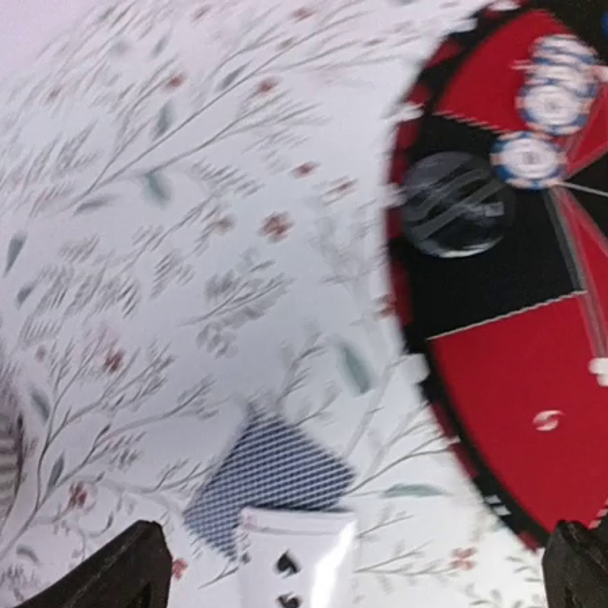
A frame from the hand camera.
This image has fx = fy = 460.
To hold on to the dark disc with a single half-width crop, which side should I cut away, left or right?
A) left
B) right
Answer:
A
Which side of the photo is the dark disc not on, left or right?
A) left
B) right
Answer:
A
